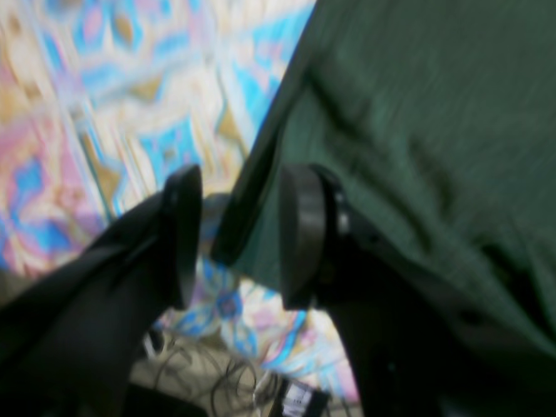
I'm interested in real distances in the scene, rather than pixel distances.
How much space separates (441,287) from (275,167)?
0.13m

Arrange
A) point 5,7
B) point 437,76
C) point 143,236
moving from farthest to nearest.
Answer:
point 437,76
point 5,7
point 143,236

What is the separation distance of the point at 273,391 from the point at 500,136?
0.91 m

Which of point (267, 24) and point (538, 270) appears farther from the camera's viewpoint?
point (538, 270)

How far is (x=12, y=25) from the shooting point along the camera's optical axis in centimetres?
16.3

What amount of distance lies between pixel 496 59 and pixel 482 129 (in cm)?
4.4

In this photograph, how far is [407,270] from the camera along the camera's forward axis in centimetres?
7.3

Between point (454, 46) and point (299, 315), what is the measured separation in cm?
18.2

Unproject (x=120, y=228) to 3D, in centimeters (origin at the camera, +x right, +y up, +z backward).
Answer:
(-4.0, -0.5, -8.3)

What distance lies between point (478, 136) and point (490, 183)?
0.03 meters

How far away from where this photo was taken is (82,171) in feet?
0.57

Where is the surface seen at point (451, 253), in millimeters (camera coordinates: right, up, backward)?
(101, -27, -207)

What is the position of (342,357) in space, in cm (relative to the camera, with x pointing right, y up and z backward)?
(3.7, -8.6, -20.1)

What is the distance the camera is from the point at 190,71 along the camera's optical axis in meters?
0.18

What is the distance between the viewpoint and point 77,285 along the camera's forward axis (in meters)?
0.06

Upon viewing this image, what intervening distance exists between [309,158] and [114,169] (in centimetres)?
10.7

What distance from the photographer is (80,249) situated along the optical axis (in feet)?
0.57

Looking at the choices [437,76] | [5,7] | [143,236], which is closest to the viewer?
[143,236]

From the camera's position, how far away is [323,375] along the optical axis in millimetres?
200

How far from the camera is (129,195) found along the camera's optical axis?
0.18m

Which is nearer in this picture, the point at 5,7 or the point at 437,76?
the point at 5,7

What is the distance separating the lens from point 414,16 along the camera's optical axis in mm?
203
